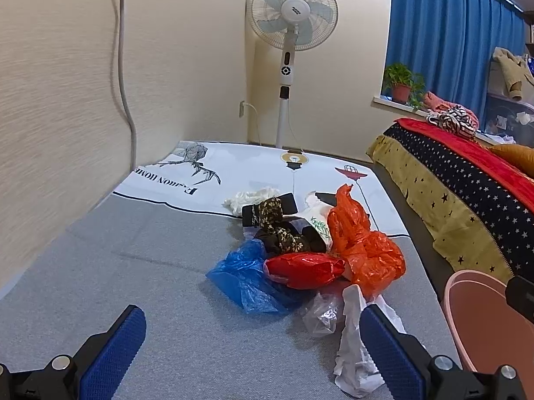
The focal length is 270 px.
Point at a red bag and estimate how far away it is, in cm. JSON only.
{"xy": [304, 270], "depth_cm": 22.2}
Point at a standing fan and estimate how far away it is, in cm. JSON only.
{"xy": [291, 17], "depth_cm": 93.4}
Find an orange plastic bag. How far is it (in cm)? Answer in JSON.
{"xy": [367, 248], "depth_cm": 25.5}
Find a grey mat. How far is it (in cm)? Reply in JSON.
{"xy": [123, 278], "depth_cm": 25.9}
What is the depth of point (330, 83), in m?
1.37
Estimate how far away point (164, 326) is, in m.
0.22
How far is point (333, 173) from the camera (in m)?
0.56
